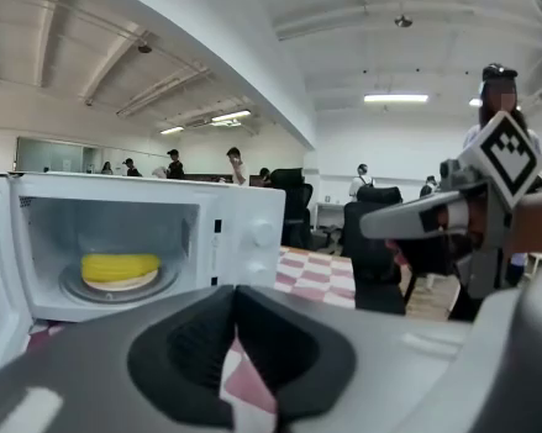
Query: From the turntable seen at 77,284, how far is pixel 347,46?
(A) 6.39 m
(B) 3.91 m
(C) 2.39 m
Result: (B)
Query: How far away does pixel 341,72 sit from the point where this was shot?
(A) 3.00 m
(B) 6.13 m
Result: (A)
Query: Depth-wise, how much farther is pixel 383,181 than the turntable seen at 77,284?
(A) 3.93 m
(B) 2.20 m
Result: (A)
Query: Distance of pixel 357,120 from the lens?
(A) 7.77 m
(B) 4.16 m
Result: (B)
